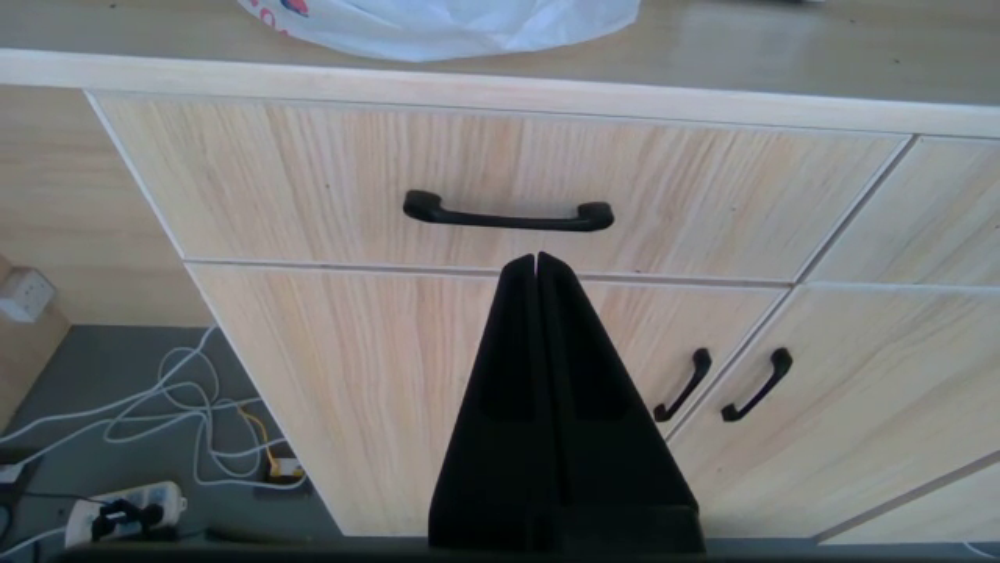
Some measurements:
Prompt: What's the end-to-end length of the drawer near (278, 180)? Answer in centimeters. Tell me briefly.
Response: It comes to about 37.9cm.

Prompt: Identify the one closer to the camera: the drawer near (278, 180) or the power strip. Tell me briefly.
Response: the drawer

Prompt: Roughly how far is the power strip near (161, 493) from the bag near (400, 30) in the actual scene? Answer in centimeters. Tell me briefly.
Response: My estimate is 107.9cm.

